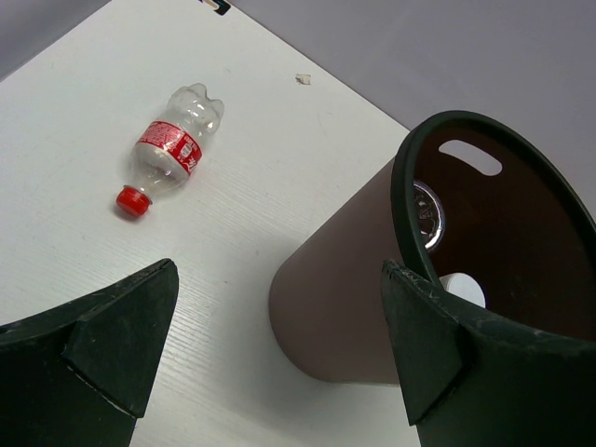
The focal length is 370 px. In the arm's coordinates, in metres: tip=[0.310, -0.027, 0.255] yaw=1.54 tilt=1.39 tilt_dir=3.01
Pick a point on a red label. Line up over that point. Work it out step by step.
Red label: pixel (162, 134)
Going straight down, the gripper lands at: (169, 352)
Offset right in the image: about -0.048 m
Offset up in the image: about 0.199 m
Image right, in the arm's axes = (cos(yaw), sin(yaw)) = (cos(1.54), sin(1.54)) = (0.031, 1.000)
Image up, in the arm's axes = (-sin(yaw), cos(yaw)) = (-1.000, 0.031)
Move = offset right * image right + offset up * image up = -0.048 * (0.031, 1.000) + 0.199 * (-1.000, 0.031) = (-0.200, -0.042) m
Target = tip + move = (0.310, -0.027) + (-0.200, -0.042) = (0.110, -0.069) m
Length of the move = sqrt((-0.200)^2 + (-0.042)^2) = 0.204 m
Lined up already (within 0.02 m)? 0.204 >= 0.02, so no
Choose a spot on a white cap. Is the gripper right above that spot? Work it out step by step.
White cap: pixel (460, 284)
Going straight down, the gripper lands at: (169, 352)
Offset right in the image: about 0.124 m
Offset up in the image: about 0.016 m
Image right, in the arm's axes = (cos(yaw), sin(yaw)) = (cos(1.54), sin(1.54)) = (0.031, 1.000)
Image up, in the arm's axes = (-sin(yaw), cos(yaw)) = (-1.000, 0.031)
Move = offset right * image right + offset up * image up = 0.124 * (0.031, 1.000) + 0.016 * (-1.000, 0.031) = (-0.012, 0.124) m
Target = tip + move = (0.310, -0.027) + (-0.012, 0.124) = (0.298, 0.097) m
Length of the move = sqrt((-0.012)^2 + 0.124^2) = 0.125 m
Lined up (within 0.02 m)? 0.125 >= 0.02, so no
